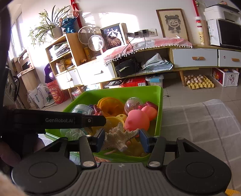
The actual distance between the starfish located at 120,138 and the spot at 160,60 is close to 38 inches.
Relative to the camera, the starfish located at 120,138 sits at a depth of 5 inches.
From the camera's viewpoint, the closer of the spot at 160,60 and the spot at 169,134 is the spot at 169,134.
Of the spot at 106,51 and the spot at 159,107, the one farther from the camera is the spot at 106,51.
